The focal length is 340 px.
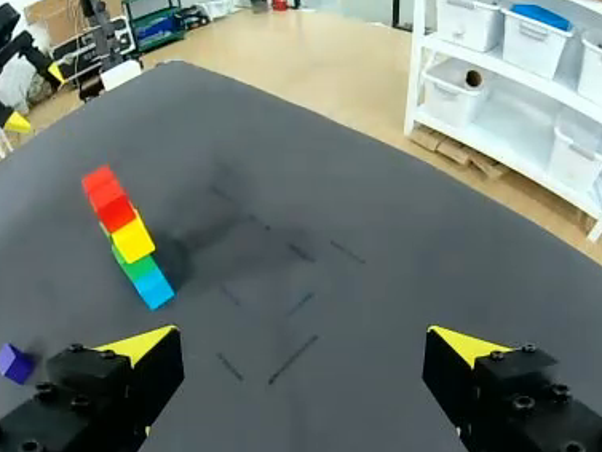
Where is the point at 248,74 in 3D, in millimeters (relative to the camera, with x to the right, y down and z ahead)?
(-405, -1134, 2338)

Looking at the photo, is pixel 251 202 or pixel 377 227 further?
pixel 251 202

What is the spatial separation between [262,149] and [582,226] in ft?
4.92

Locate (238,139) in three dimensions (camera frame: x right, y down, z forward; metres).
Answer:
(-0.096, -0.131, 0.500)

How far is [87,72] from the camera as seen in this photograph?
263.2 centimetres

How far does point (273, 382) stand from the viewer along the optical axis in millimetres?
261

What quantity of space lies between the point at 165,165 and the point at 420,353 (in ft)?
1.39

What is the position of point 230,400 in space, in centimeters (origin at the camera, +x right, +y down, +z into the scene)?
(-6.0, 14.5, 25.2)

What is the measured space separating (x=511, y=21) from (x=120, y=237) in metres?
1.39

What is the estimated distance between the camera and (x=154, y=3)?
10.318ft

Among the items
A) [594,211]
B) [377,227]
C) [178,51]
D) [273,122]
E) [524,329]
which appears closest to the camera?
[524,329]

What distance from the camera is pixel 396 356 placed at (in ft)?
0.87

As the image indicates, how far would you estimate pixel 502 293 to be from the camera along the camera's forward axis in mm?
289

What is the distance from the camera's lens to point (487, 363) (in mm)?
71

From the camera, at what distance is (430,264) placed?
323mm

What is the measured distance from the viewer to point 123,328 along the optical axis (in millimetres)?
302

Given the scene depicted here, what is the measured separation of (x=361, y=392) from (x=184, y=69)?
79.2 cm

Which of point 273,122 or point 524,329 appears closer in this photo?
point 524,329

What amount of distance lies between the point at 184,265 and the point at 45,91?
389.0cm

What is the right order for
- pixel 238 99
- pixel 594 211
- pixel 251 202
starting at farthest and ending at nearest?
pixel 594 211
pixel 238 99
pixel 251 202

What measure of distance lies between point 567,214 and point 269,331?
155.6cm

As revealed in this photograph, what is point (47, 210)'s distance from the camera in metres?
0.44

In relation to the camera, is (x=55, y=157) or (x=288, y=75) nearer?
(x=55, y=157)
